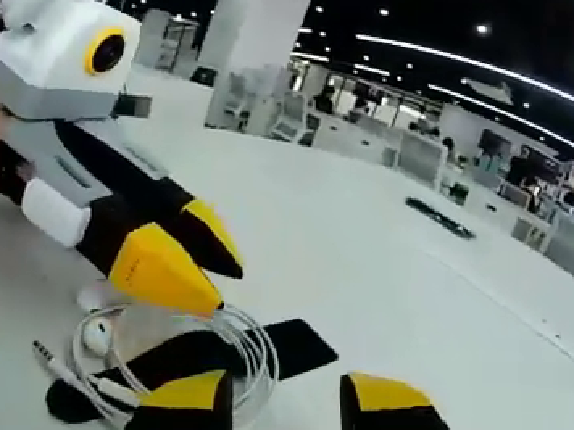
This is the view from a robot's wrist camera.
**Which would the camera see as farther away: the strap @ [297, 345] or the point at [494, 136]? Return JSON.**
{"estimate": "point at [494, 136]"}

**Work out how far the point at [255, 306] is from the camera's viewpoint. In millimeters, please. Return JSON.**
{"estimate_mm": 195}

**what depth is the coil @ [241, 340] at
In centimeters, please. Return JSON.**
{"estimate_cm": 15.8}

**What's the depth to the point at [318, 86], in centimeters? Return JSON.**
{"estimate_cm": 507.1}

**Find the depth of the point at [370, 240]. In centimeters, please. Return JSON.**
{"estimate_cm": 36.7}

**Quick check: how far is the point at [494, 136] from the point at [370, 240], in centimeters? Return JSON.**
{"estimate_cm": 574.4}

